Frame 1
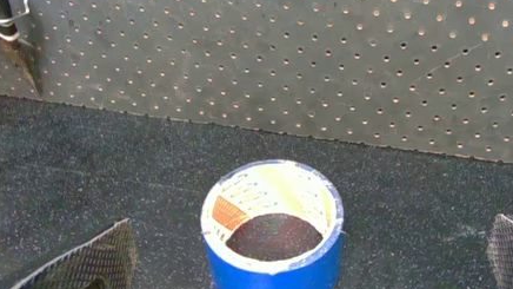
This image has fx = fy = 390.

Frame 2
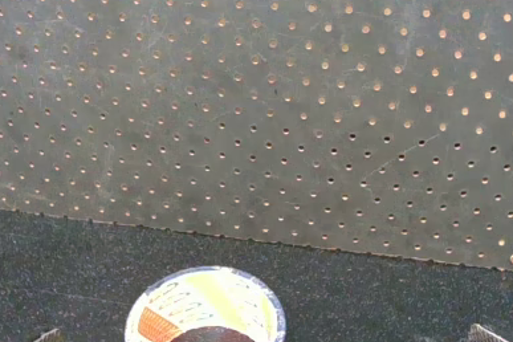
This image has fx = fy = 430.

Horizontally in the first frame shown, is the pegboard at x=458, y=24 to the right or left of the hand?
right
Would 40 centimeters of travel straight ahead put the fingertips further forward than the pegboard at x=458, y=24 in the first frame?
yep
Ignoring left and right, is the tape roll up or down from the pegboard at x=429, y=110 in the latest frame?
down
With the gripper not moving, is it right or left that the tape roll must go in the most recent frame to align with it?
right
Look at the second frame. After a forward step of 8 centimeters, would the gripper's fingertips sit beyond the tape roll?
nope
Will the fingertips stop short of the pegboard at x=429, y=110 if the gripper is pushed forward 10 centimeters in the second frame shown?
yep
